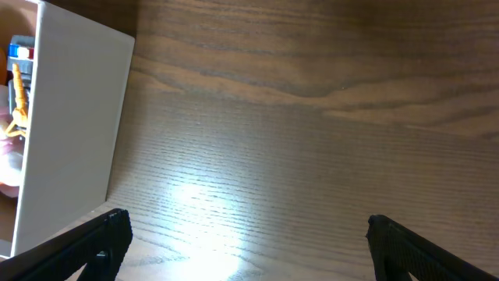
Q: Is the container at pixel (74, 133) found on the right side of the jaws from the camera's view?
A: No.
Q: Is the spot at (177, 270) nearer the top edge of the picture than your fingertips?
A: No.
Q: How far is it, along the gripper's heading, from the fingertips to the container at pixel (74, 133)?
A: Approximately 11.2 cm.
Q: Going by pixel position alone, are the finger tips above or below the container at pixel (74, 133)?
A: Below.
